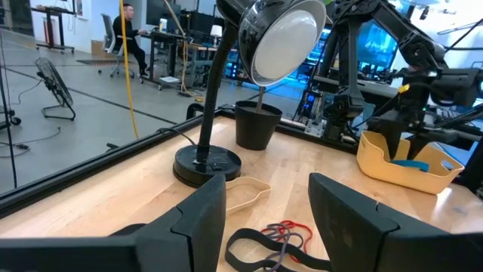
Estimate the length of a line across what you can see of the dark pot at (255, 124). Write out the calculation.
Actual span: about 9.2 cm
Edge pixels: (236, 122), (274, 130)
Span in pixels = sqrt((274 - 236)^2 + (130 - 122)^2) = 39 px
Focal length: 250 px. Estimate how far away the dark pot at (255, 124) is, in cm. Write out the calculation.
Depth = focal length * actual span / span in pixels = 250 * 9.2 / 39 = 59.0 cm
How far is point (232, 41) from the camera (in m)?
0.376
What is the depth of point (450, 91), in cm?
47.7
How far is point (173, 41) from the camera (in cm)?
414.9
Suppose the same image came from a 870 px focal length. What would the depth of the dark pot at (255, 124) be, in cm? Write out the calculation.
Depth = focal length * actual span / span in pixels = 870 * 9.2 / 39 = 205.2 cm
